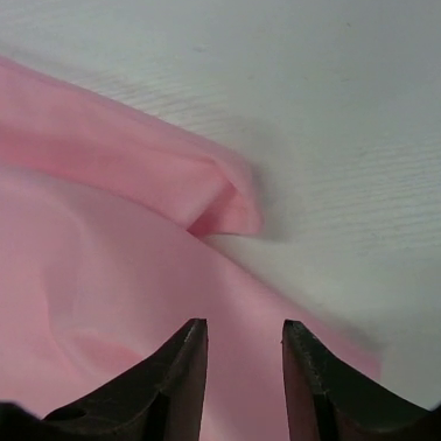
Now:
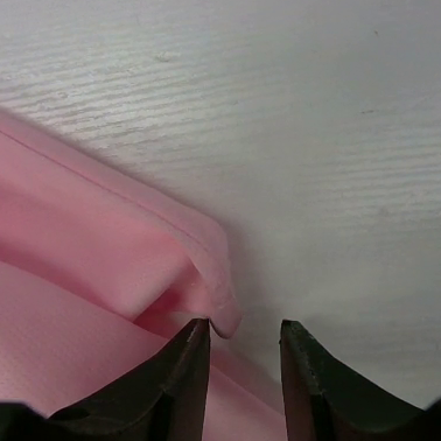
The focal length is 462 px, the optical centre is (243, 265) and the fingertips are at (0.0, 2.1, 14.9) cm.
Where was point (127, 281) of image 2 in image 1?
[180, 201]
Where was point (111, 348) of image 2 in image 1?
[172, 248]
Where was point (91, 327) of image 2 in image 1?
[160, 231]
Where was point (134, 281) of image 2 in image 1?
[185, 201]
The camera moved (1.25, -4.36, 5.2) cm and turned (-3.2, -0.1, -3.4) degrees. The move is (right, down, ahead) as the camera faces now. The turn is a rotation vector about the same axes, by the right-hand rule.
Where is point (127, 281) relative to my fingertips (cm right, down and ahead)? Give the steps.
Same point in image 1: (180, 201)
Lens distortion: small
With the camera's turn undone = (180, 201) rotated by (3.2, 0.1, 3.4) degrees = (185, 171)
Shift in y = 171 - 281 = -110 px
Pixels from centre = 171 - 265 = -94 px
Depth = (focal length * move down - pixels from centre * move ahead) / shift = (462 * (-4.36) - (-94) * 5.2) / (-110) = (-2014.32 - (-488.8)) / (-110) = -1525.52 / (-110) = 13.9 cm
Right of the camera = (x - centre x) * depth / focal length = (127 - 243) * 13.9 / 462 = -3.5 cm
Down from the camera = (y - centre y) * depth / focal length = (281 - 265) * 13.9 / 462 = 0.5 cm
From the fingertips = (right, down, depth) - fingertips = (-3.5, 0.5, 13.9) - (0.0, 2.1, 14.9) = (-3.5, -1.6, -1.0) cm
Is that point where the fingertips would close? no
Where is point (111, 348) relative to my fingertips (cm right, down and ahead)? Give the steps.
Same point in image 1: (172, 248)
Lens distortion: small
With the camera's turn undone = (172, 248) rotated by (3.2, 0.1, 3.4) degrees = (174, 218)
Shift in y = 218 - 348 = -130 px
Pixels from centre = 218 - 265 = -47 px
Depth = (focal length * move down - pixels from centre * move ahead) / shift = (462 * (-4.36) - (-47) * 5.2) / (-130) = (-2014.32 - (-244.4)) / (-130) = -1769.92 / (-130) = 13.6 cm
Right of the camera = (x - centre x) * depth / focal length = (111 - 243) * 13.6 / 462 = -3.9 cm
Down from the camera = (y - centre y) * depth / focal length = (348 - 265) * 13.6 / 462 = 2.4 cm
From the fingertips = (right, down, depth) - fingertips = (-3.9, 2.4, 13.6) - (0.0, 2.1, 14.9) = (-3.9, 0.3, -1.3) cm
Is that point where the fingertips would close? maybe
